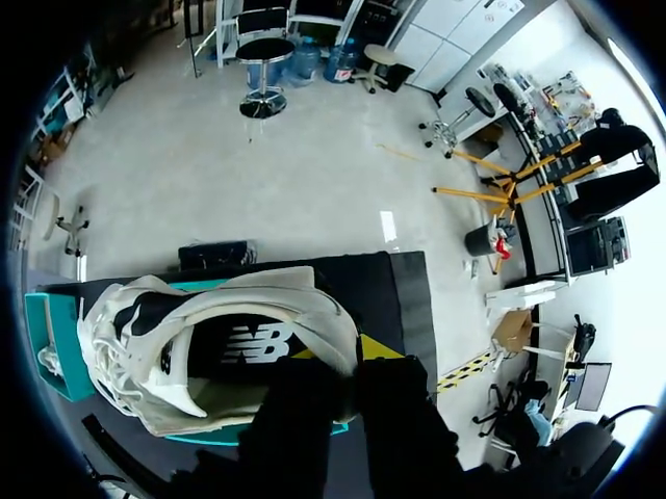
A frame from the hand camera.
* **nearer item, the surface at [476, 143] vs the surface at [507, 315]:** The surface at [507, 315].
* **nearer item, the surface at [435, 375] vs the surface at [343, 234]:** The surface at [435, 375].
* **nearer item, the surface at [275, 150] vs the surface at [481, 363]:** The surface at [275, 150].
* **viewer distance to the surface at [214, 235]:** 110 centimetres.
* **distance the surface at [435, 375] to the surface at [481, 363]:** 150 centimetres.
